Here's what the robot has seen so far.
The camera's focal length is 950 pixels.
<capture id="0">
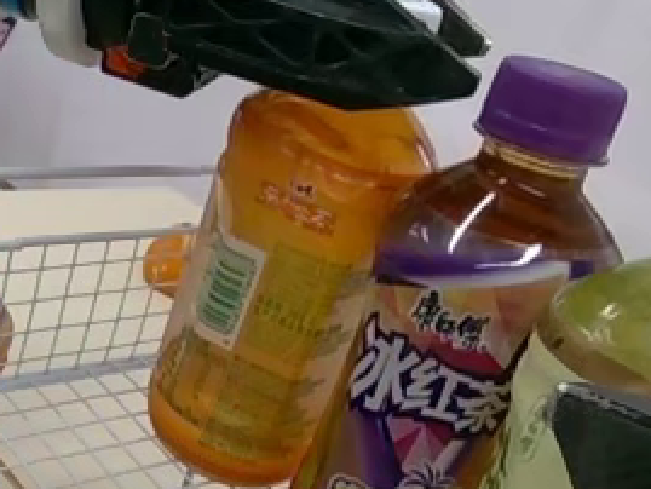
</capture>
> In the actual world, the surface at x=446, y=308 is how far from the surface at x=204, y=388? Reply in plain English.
Around 9 cm.
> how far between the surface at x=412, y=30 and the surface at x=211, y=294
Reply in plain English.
It comes to 10 cm.
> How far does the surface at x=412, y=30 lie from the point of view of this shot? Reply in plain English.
Depth: 25 cm.
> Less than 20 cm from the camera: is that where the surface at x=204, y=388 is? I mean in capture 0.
no
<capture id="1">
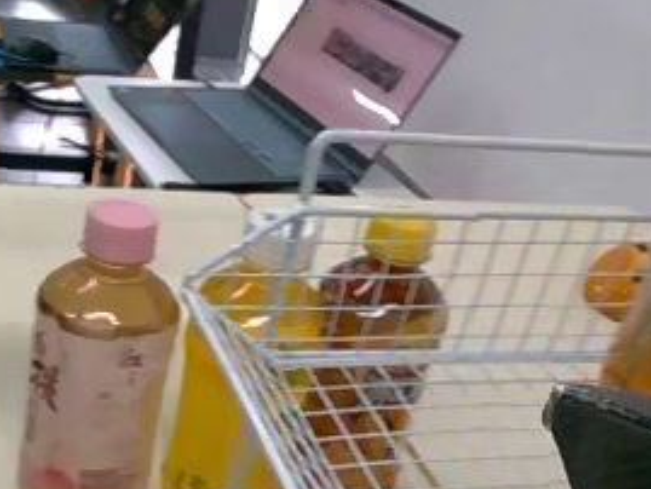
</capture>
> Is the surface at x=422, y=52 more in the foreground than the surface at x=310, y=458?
no
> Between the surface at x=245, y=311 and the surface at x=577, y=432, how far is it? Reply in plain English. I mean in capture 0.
About 19 cm apart.
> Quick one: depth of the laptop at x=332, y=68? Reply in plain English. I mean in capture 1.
I'd say 134 cm.
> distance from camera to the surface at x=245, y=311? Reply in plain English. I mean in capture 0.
Estimated at 29 cm.
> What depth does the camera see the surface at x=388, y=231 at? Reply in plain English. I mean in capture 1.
It's 43 cm away.
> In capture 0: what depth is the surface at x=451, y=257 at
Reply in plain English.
24 cm or so.
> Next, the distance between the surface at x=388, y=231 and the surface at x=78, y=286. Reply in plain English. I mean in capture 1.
Approximately 14 cm.
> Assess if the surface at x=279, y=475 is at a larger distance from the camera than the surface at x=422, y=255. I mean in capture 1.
no
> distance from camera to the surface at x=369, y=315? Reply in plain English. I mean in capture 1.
Estimated at 43 cm.
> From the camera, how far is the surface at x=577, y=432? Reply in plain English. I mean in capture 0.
Approximately 11 cm.
